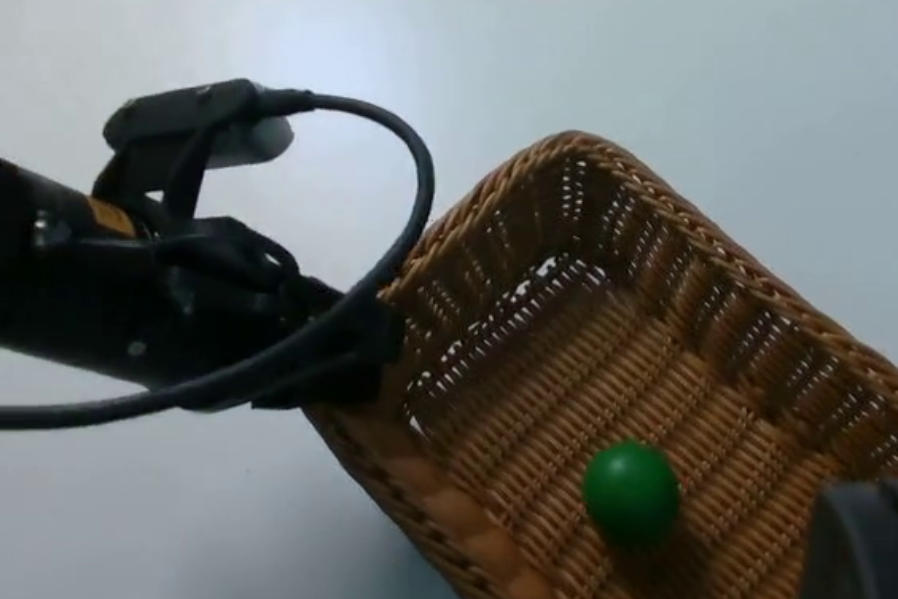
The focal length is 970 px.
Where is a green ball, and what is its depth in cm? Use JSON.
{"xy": [631, 483], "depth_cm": 42.9}
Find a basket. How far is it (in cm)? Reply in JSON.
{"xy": [585, 316], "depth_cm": 51.3}
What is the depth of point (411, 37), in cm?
61.3
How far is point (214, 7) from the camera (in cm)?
63.2
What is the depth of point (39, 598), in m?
0.476
